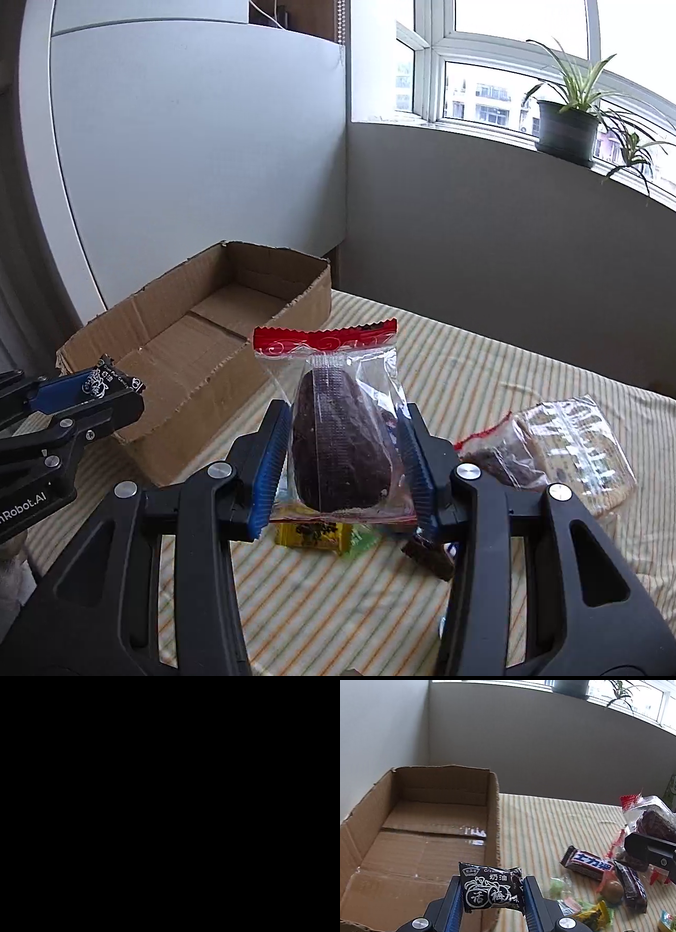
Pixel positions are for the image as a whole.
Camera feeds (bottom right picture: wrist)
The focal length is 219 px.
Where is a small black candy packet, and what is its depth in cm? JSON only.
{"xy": [490, 892], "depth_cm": 10.5}
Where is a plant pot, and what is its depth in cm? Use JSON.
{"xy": [570, 681], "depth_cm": 59.7}
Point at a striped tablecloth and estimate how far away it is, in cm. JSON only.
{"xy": [533, 820], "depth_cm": 33.7}
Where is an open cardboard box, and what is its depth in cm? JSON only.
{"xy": [366, 817], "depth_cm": 24.5}
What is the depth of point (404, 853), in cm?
25.3
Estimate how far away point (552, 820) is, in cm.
34.2
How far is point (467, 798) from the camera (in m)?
0.344
